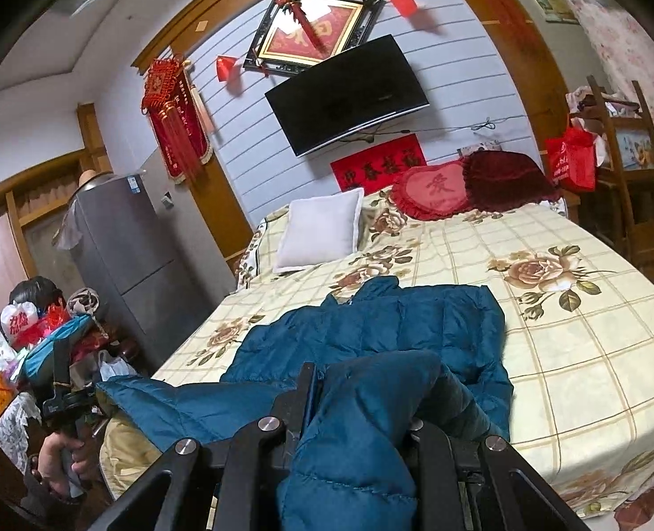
[request] Quick one: depth of point (334, 276)? Round it. Tell me briefly.
[reply] 0.9 m from the camera.
[request] Quick one: depth of point (146, 165)? Round it. Tell me briefly.
[reply] 1.8 m from the camera.
[request] Quick one: depth of point (119, 241)? Round it. Tell me briefly.
[reply] 1.3 m from the camera.
[request] Quick one: depth of point (180, 332)? Round it. Tell me briefly.
[reply] 1.6 m from the camera.
[request] Quick one: depth of point (159, 285)? Round it. Tell me briefly.
[reply] 1.5 m from the camera.
[request] Quick one: depth of point (502, 305)? Round it. Tell me briefly.
[reply] 0.4 m from the camera.
[request] What is the depth value of point (363, 272)? Round it. Tell me briefly.
[reply] Somewhere near 0.9 m.
[request] Distance from point (119, 241) to point (334, 276)? Round it. Tell me briefly.
[reply] My estimate is 1.3 m.
